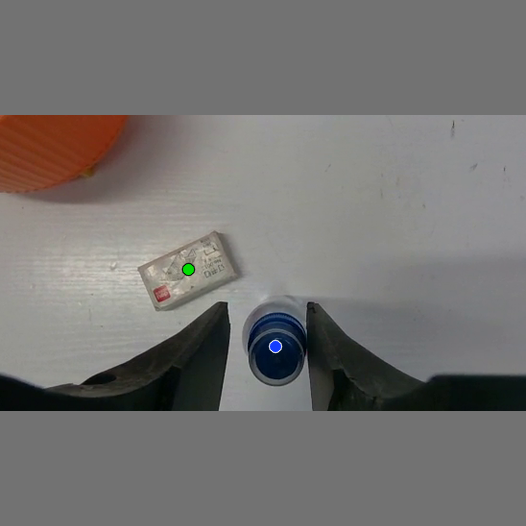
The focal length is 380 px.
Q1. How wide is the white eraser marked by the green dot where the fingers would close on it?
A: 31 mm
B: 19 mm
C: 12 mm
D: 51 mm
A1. A: 31 mm

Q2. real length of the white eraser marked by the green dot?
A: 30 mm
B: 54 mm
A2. B: 54 mm

